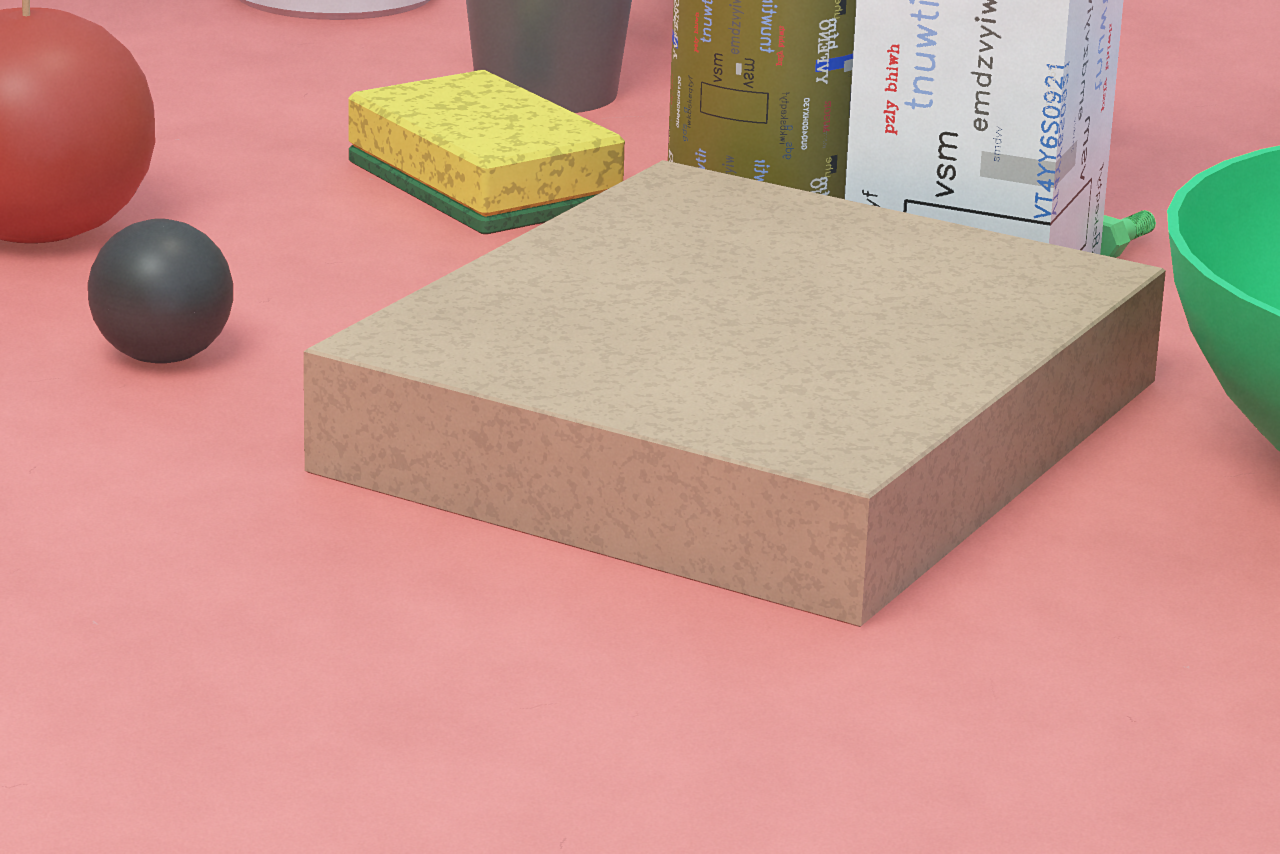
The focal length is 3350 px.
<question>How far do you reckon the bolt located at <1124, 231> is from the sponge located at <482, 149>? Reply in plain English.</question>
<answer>They're about 213 millimeters apart.</answer>
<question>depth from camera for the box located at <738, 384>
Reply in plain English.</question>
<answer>899 millimeters.</answer>
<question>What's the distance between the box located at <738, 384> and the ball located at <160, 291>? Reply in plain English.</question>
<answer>Best guess: 182 millimeters.</answer>
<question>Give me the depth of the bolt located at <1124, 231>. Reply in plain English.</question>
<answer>Depth: 1103 millimeters.</answer>
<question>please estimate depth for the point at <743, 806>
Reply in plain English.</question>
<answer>Looks like 765 millimeters.</answer>
